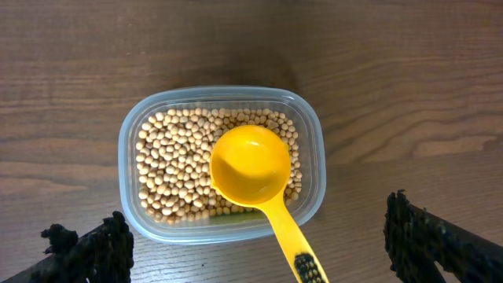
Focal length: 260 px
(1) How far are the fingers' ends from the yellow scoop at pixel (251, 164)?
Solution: Approximately 11.8 centimetres.
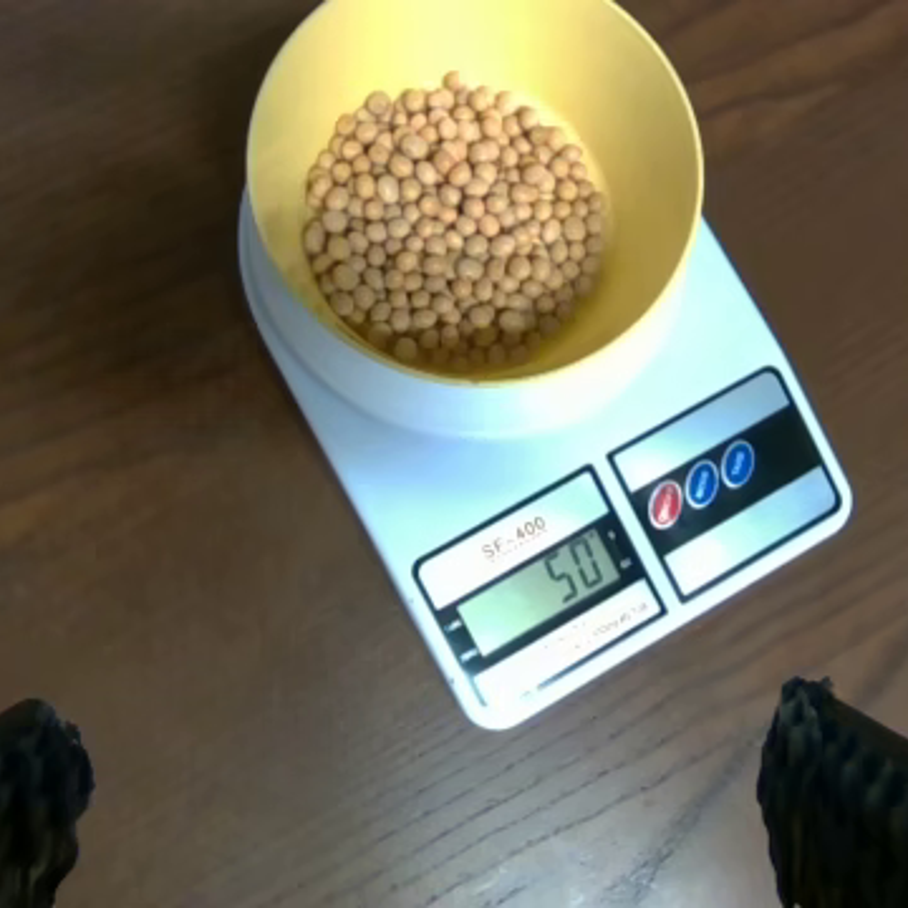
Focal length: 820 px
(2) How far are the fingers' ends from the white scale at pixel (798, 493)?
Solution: Approximately 22.0 centimetres.
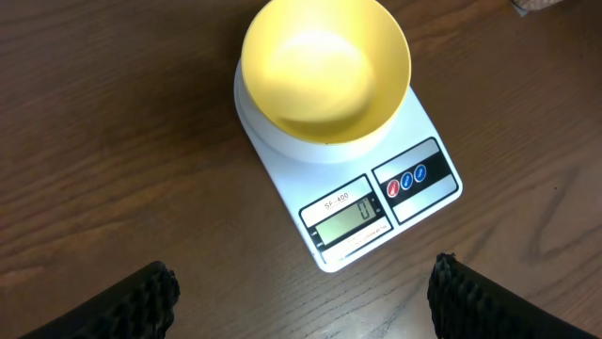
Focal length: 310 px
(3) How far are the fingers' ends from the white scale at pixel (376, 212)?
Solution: Approximately 18.2 centimetres.
